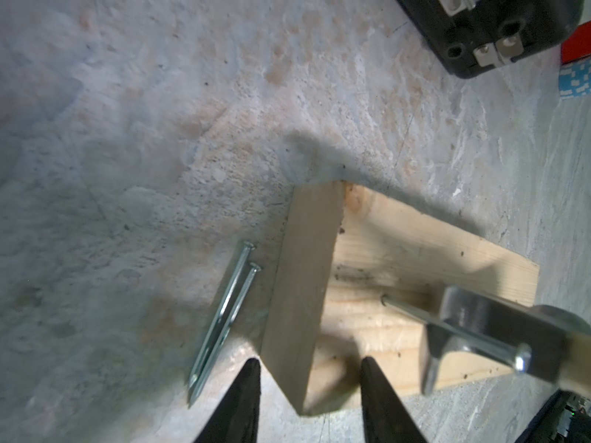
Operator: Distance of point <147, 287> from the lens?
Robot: Approximately 3.7 in.
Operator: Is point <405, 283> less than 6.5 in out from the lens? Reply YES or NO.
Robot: YES.
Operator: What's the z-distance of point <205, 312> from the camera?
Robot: Approximately 4.1 in.
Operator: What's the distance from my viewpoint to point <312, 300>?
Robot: Approximately 3.5 in.
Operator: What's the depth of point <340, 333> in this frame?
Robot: Approximately 3.4 in.
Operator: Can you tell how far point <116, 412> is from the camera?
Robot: Approximately 3.6 in.
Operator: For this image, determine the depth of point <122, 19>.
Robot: Approximately 3.4 in.
